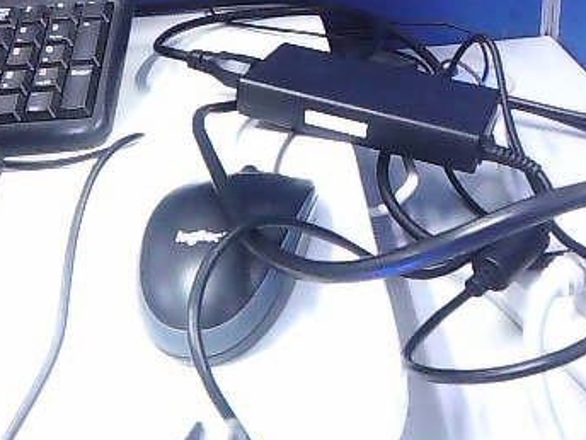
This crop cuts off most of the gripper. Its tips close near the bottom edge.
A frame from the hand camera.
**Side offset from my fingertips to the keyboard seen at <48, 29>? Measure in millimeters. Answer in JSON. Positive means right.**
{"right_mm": -142}

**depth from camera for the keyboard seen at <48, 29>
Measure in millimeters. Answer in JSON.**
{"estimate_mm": 464}

